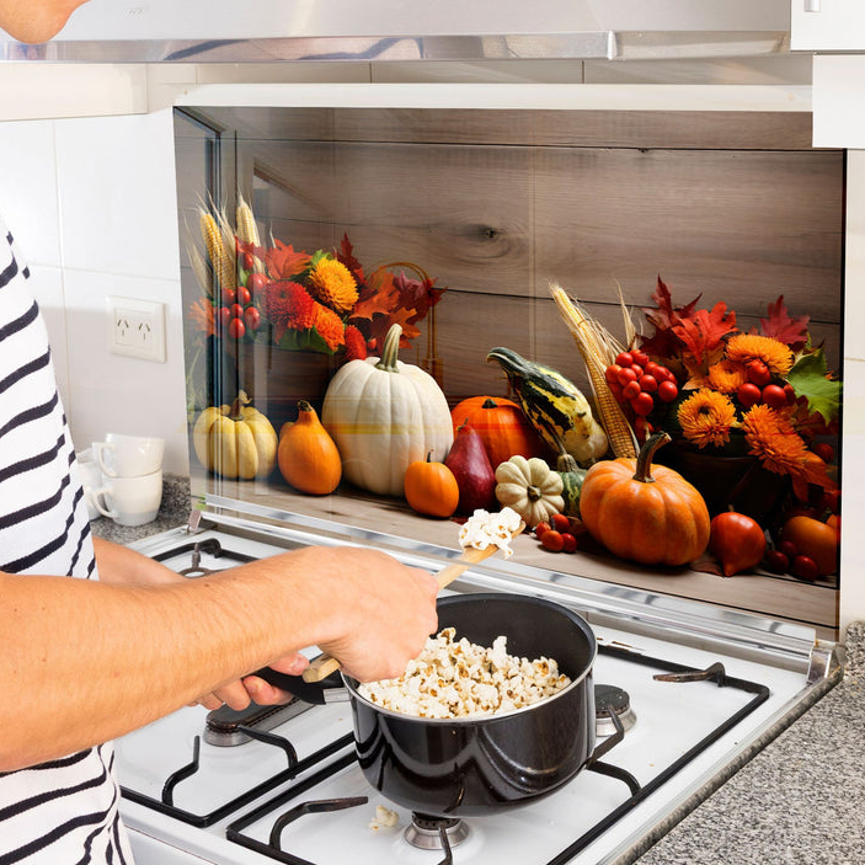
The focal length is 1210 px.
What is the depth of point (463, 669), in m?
1.03
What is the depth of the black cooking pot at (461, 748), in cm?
91.4
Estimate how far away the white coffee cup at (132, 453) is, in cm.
163.7
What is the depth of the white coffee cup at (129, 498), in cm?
165.5
